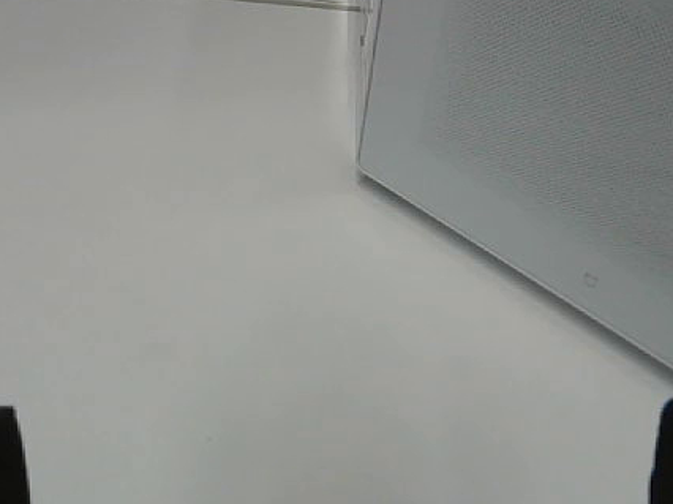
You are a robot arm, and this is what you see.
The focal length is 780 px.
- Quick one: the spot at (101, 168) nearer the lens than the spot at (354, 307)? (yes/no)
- no
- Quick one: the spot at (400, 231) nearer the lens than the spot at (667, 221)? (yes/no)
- no
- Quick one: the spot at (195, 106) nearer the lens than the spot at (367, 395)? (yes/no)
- no
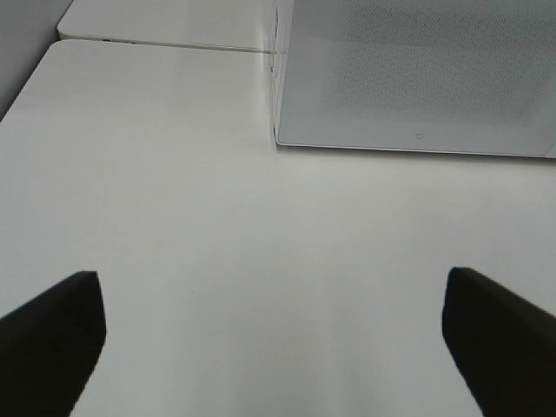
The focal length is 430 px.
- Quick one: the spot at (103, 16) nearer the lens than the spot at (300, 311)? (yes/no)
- no
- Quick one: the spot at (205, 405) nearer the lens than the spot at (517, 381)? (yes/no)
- no
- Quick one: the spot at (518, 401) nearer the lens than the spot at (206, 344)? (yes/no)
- yes
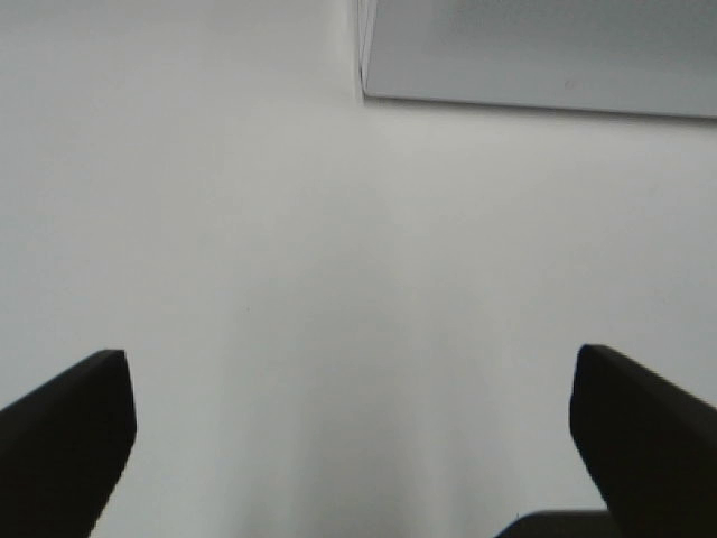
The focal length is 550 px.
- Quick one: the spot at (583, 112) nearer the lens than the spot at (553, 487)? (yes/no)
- no
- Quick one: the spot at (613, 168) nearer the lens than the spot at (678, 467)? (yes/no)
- no
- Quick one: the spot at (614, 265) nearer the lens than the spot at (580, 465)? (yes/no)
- no
